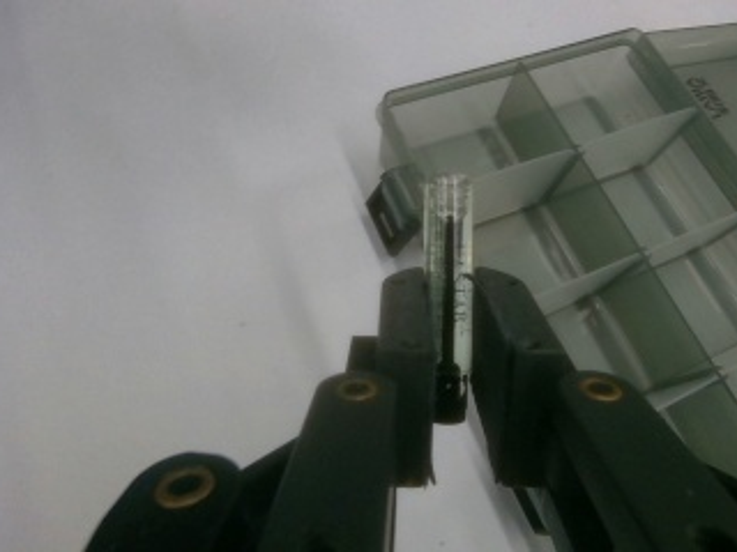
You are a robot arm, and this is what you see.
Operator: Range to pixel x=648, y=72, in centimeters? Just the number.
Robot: 22.1
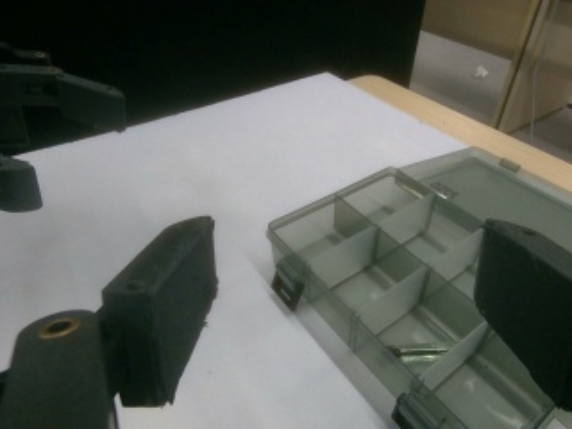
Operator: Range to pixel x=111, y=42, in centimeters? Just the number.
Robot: 62.4
